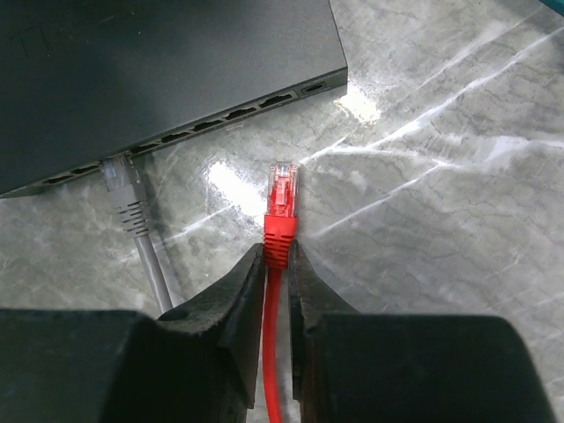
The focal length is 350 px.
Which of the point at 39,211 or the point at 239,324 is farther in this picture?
the point at 39,211

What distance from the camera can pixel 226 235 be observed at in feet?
0.512

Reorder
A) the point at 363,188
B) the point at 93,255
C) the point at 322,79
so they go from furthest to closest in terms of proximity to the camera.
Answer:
1. the point at 93,255
2. the point at 363,188
3. the point at 322,79

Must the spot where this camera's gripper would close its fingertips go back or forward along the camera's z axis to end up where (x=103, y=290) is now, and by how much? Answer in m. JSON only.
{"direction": "forward", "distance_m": 0.021}

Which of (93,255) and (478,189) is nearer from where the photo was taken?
(478,189)

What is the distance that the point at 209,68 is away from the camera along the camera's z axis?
121 millimetres

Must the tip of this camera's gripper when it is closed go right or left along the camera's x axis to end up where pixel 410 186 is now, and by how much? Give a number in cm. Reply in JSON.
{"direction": "right", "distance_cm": 5.4}

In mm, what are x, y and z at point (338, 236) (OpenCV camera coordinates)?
(21, 11, 148)

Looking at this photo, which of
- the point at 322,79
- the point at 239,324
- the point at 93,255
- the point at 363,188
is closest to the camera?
the point at 239,324

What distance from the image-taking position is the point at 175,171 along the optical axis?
15.5 cm

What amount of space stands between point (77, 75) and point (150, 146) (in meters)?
0.036

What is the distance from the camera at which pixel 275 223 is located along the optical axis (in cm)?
14.2

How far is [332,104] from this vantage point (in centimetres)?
14.0

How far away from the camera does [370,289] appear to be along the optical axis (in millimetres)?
149

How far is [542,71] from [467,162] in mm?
41

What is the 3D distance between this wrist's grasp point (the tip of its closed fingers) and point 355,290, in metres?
0.038

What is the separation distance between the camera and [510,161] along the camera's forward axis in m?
0.133

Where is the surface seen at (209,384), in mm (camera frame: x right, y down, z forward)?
(-14, 31, 60)

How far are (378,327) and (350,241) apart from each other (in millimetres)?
116

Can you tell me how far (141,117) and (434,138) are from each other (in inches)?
4.43

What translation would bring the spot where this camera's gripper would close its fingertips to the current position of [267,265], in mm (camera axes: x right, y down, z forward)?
(-4, 5, -5)

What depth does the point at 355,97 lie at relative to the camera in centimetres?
13.9

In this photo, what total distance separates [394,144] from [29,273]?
189mm

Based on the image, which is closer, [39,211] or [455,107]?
[455,107]

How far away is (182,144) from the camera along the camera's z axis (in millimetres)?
153

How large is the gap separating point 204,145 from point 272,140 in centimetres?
3.1

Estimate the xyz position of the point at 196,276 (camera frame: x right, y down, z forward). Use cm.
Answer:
(-4.3, 3.1, 16.1)
